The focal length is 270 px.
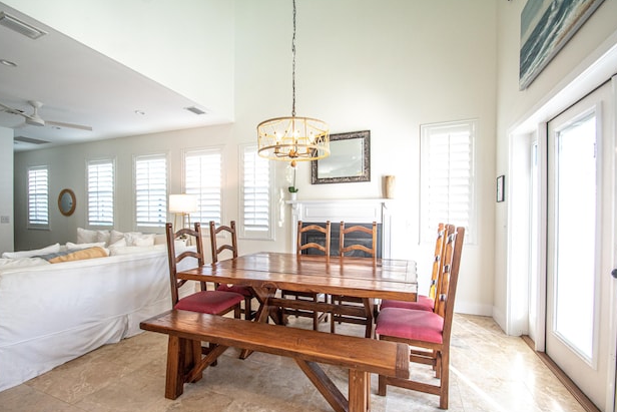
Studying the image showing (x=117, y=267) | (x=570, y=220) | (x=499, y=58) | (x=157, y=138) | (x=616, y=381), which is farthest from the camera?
(x=157, y=138)

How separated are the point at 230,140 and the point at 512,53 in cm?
399

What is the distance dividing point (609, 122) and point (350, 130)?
2691 mm

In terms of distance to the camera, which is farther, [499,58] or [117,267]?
[499,58]

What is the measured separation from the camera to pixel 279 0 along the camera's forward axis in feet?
14.6

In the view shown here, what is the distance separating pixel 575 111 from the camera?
1957mm

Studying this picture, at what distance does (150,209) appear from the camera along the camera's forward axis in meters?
5.43

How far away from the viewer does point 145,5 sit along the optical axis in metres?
3.08

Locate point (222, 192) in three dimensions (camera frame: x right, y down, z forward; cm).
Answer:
(-153, -23, 486)

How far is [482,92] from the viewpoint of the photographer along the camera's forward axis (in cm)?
334

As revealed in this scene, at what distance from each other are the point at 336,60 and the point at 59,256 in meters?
4.10

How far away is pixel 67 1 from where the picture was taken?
2.34 m

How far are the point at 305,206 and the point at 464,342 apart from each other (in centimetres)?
253

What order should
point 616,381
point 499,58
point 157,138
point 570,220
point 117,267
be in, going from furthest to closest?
point 157,138 > point 499,58 > point 117,267 > point 570,220 > point 616,381

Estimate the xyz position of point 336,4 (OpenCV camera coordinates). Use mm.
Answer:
(413, -3009, 4078)

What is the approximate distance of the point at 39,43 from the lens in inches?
97.4

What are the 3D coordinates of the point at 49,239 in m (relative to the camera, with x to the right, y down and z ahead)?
(-6.15, 0.79, 6.46)

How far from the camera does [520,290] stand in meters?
2.76

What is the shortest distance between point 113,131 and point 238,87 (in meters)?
2.74

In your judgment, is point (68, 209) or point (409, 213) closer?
point (409, 213)

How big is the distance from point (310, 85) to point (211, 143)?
2.04 m

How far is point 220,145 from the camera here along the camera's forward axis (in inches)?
191
